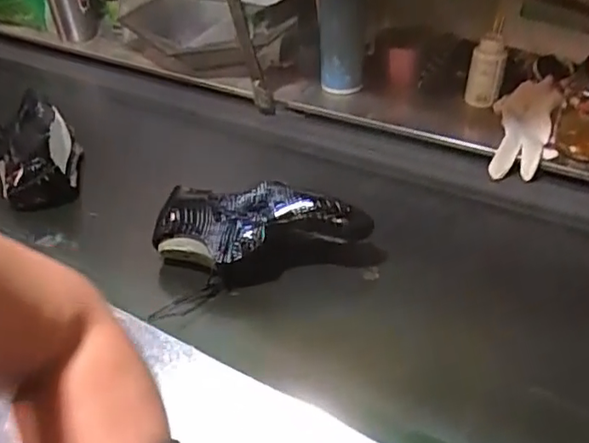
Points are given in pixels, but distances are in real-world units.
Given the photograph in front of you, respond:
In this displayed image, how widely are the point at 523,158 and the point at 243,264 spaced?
41.8 cm

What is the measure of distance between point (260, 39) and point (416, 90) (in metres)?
0.302

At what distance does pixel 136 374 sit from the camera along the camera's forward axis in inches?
12.72

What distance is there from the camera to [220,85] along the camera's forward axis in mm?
1019

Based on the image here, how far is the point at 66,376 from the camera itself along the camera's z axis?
0.289 m

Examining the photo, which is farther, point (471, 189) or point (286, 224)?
point (471, 189)

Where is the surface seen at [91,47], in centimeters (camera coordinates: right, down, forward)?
(-38.8, -33.2, 112.3)

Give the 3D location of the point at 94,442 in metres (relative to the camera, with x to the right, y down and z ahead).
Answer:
(-0.098, 0.108, 0.287)

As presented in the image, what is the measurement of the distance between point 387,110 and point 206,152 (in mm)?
319

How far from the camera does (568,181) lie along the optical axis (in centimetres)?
78.8

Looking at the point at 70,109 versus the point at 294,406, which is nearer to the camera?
the point at 294,406

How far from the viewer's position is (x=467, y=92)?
3.079ft

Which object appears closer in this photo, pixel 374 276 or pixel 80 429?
pixel 80 429

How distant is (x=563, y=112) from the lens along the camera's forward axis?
2.625 feet

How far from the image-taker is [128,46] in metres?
1.087

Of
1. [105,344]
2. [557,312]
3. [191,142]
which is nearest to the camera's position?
[105,344]

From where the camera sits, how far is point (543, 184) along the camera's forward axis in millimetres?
795

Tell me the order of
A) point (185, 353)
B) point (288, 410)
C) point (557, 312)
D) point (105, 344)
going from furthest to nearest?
1. point (557, 312)
2. point (185, 353)
3. point (288, 410)
4. point (105, 344)

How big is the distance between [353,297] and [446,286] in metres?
0.108

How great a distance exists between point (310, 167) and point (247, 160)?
0.355 feet

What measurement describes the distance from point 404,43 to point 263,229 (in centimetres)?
51.4

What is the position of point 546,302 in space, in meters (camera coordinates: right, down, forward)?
(0.283, 0.090, 0.658)

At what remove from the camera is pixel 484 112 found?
0.931 m
